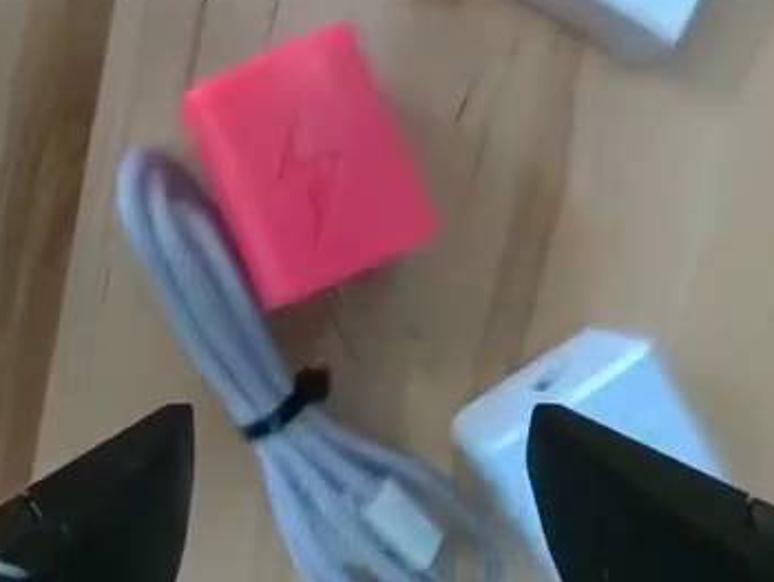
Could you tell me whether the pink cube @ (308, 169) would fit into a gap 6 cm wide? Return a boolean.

true

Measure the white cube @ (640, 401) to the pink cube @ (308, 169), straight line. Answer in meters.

Looks like 0.073 m.

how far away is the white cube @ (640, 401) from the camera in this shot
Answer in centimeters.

Somewhere near 13.0 cm.

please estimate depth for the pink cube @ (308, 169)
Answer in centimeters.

The camera is 11.6 cm from the pink cube @ (308, 169).

